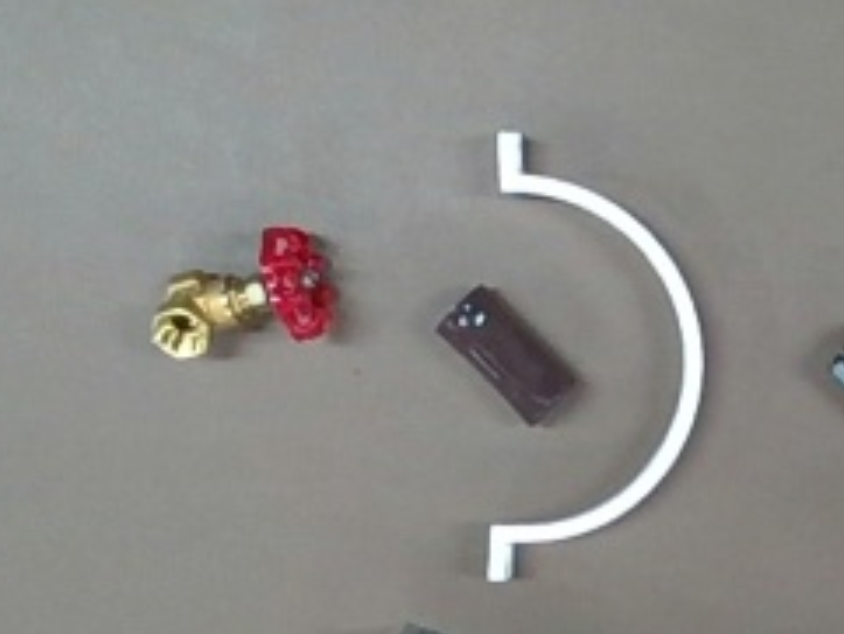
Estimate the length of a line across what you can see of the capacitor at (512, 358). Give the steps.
Actual span: about 6.6 cm
Edge pixels: (457, 302), (563, 409)
Apparent span = sqrt((563 - 457)^2 + (409 - 302)^2) = 151 px
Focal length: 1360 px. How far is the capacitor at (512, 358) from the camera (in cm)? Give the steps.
Distance from the camera = focal length * actual span / apparent span = 1360 * 6.6 / 151 = 59.4 cm
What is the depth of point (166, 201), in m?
0.62
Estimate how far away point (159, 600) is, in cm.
64.4
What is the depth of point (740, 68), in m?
0.59
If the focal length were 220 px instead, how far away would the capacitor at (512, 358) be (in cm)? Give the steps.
Distance from the camera = focal length * actual span / apparent span = 220 * 6.6 / 151 = 9.6 cm
